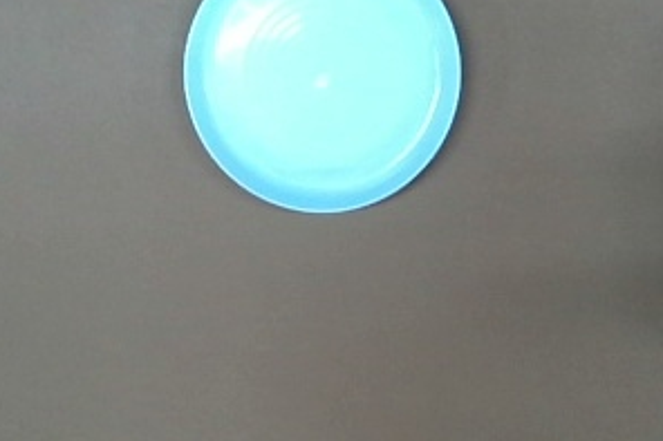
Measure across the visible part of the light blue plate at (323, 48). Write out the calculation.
True span ~ 18.5 cm
Edge pixels: (184, 72), (460, 72)
Span in the image = 460 - 184 = 276 px
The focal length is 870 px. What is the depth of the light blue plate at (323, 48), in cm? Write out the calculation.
Depth = focal length * true span / span in the image = 870 * 18.5 / 276 = 58.3 cm
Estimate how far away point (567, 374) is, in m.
0.614
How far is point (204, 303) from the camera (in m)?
0.624
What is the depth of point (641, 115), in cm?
58.6
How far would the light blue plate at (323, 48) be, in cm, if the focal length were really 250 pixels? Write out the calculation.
Depth = focal length * true span / span in the image = 250 * 18.5 / 276 = 16.8 cm
